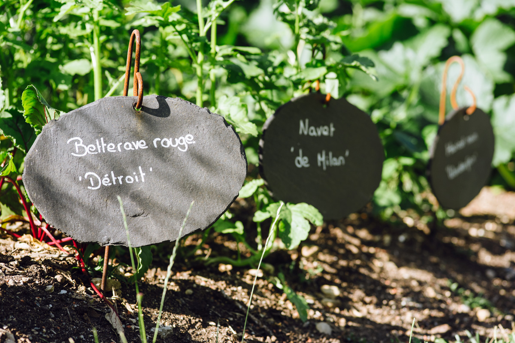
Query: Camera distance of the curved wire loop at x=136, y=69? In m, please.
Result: 0.371
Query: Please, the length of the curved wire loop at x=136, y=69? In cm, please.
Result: 5.2
